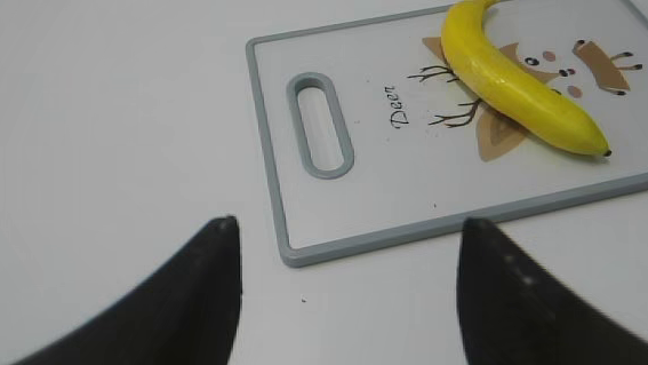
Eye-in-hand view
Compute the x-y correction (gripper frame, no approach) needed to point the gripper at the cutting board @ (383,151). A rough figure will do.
Right 3 centimetres; down 11 centimetres
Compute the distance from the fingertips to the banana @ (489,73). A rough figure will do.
34 centimetres
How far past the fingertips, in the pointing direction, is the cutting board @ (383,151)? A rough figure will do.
29 centimetres
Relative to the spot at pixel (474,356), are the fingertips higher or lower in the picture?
Higher
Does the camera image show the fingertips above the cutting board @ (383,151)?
No
